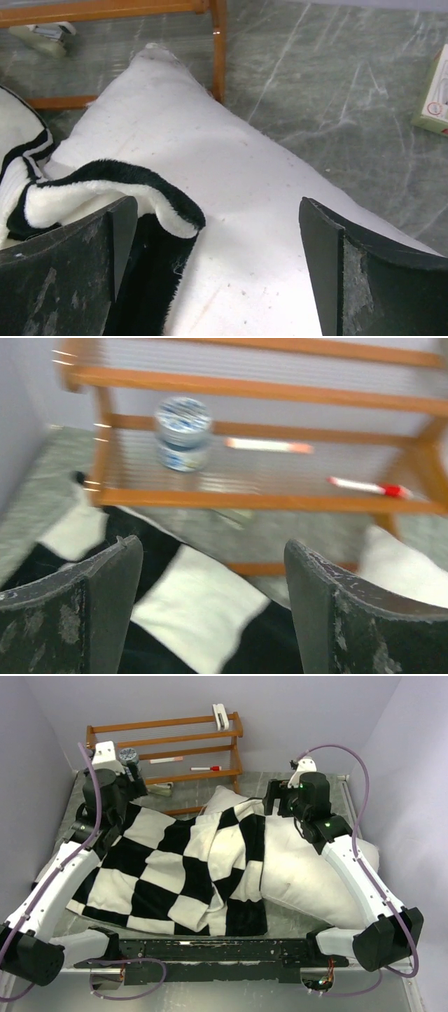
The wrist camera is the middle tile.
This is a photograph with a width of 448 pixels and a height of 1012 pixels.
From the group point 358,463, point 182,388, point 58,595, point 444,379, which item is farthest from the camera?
point 358,463

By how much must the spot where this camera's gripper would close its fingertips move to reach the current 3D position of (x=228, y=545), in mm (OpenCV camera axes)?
(12, 50, 368)

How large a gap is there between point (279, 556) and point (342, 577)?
0.435 metres

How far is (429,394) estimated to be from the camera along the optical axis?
0.356 m

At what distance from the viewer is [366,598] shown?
0.077m

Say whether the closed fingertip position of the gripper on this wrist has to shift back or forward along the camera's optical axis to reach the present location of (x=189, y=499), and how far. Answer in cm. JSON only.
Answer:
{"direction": "forward", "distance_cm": 21.8}

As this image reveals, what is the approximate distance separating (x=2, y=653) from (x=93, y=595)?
0.037 meters

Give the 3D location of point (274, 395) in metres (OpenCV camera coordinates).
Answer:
(0.049, -0.106, 0.289)

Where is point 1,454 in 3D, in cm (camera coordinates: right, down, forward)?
(-37.1, -8.6, 49.8)

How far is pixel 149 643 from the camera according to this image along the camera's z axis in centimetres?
41.1

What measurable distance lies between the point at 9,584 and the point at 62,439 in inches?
11.64

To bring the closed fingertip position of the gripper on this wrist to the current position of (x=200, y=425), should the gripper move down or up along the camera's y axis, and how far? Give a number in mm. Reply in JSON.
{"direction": "up", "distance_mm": 111}

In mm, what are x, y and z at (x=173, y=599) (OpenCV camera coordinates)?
(-73, 136, 439)

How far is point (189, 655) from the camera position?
0.409 meters

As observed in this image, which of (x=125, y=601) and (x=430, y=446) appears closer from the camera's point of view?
(x=125, y=601)

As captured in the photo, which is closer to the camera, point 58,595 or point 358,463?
point 58,595

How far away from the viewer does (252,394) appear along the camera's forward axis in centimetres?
28.7

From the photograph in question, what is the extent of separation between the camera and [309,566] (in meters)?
0.105

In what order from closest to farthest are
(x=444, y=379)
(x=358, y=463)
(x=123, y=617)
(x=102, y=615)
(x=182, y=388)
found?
1. (x=102, y=615)
2. (x=123, y=617)
3. (x=182, y=388)
4. (x=444, y=379)
5. (x=358, y=463)

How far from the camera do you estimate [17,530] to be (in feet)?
1.587

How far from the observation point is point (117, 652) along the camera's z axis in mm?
116

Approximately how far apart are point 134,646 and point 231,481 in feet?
0.849

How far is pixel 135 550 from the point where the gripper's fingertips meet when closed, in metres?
0.037

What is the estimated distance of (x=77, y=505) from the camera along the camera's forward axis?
520 millimetres

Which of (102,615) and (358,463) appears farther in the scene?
(358,463)

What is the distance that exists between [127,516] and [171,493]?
0.136m

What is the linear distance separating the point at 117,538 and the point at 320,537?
352 millimetres
